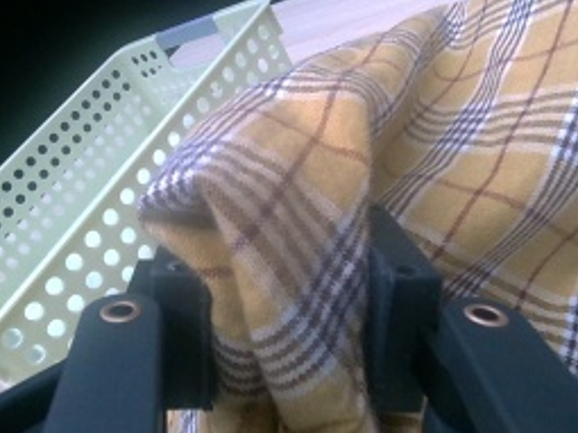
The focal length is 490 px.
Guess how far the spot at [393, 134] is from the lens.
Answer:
12.3 cm.
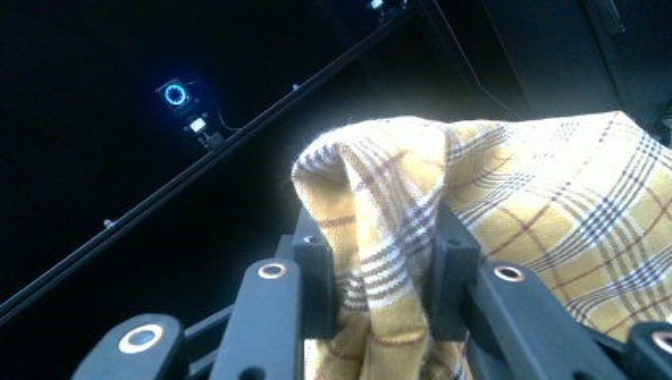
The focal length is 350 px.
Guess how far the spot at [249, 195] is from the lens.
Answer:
109.2 cm.
